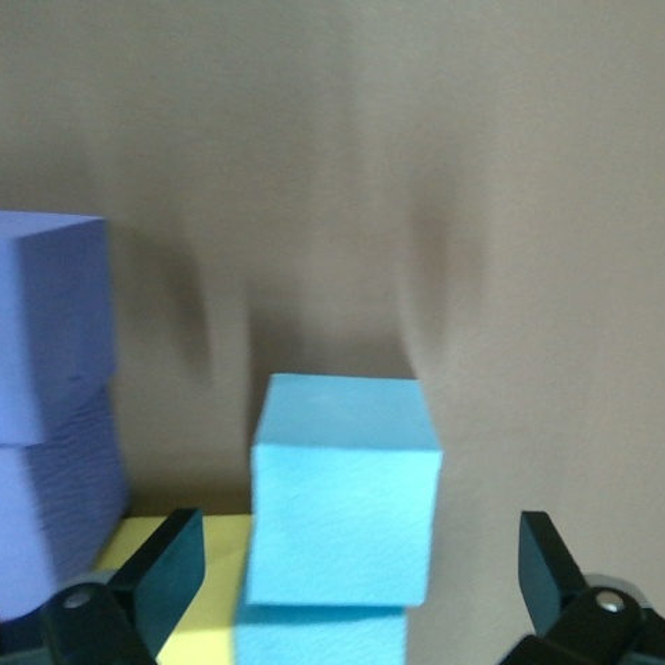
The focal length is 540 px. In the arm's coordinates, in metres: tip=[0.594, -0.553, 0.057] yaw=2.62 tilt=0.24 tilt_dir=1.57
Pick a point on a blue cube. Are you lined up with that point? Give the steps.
Blue cube: pixel (345, 453)
Going straight down, the gripper lands at: (361, 541)
Offset right in the picture ≈ -0.003 m
Offset up in the picture ≈ 0.031 m
Picture right, in the arm's axes = (cos(yaw), sin(yaw)) = (cos(2.62), sin(2.62)) = (-0.867, 0.498)
Picture up, in the arm's axes = (-sin(yaw), cos(yaw)) = (-0.498, -0.867)
Move = offset right * picture right + offset up * picture up = -0.003 * (-0.867, 0.498) + 0.031 * (-0.498, -0.867) = (-0.013, -0.028) m
Target = tip + move = (0.594, -0.553) + (-0.013, -0.028) = (0.581, -0.581) m
Length of the move = sqrt((-0.013)^2 + (-0.028)^2) = 0.031 m
Lined up (within 0.02 m)? 0.031 >= 0.02, so no
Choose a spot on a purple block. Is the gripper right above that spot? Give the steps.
Purple block: pixel (35, 511)
Going straight down, the gripper lands at: (361, 541)
Offset right in the picture ≈ -0.096 m
Offset up in the picture ≈ 0.013 m
Picture right, in the arm's axes = (cos(yaw), sin(yaw)) = (cos(2.62), sin(2.62)) = (-0.867, 0.498)
Picture up, in the arm's axes = (-sin(yaw), cos(yaw)) = (-0.498, -0.867)
Move = offset right * picture right + offset up * picture up = -0.096 * (-0.867, 0.498) + 0.013 * (-0.498, -0.867) = (0.077, -0.059) m
Target = tip + move = (0.594, -0.553) + (0.077, -0.059) = (0.671, -0.612) m
Length of the move = sqrt(0.077^2 + (-0.059)^2) = 0.097 m
Lined up (within 0.02 m)? 0.097 >= 0.02, so no
